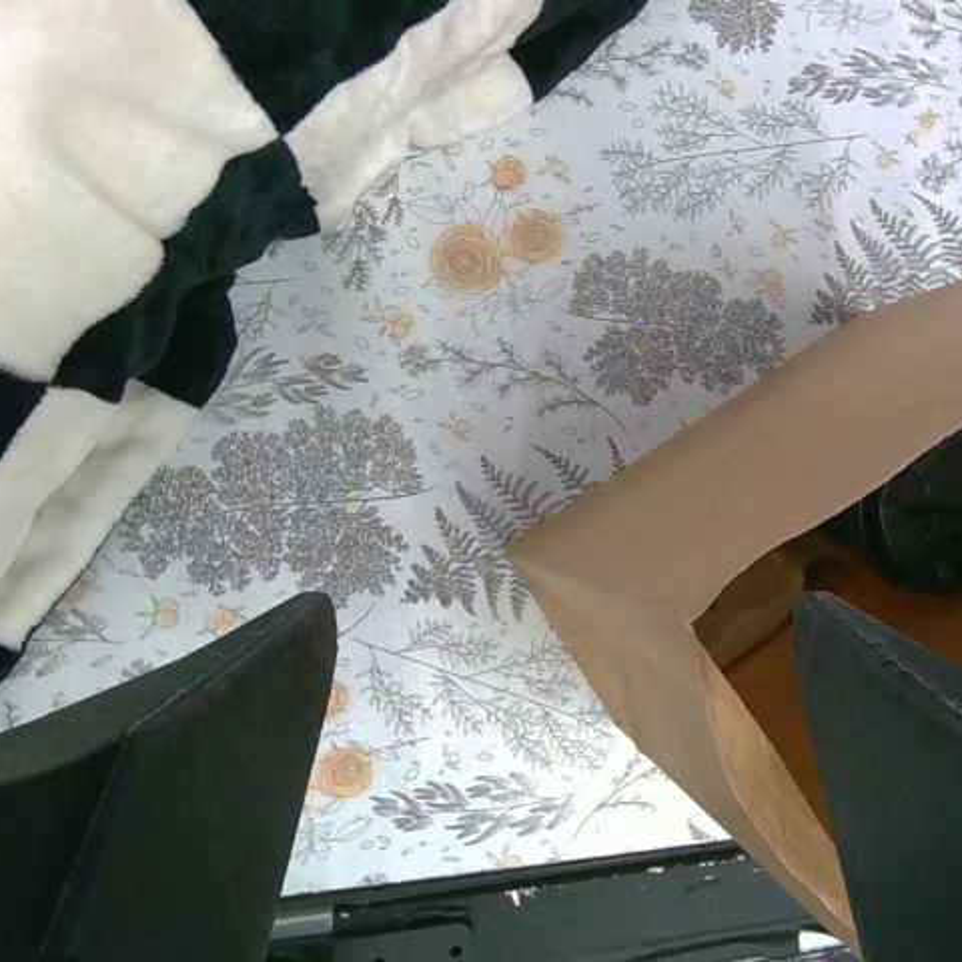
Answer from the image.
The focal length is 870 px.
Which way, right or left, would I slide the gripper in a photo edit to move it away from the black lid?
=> Left
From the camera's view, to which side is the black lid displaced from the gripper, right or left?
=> Right
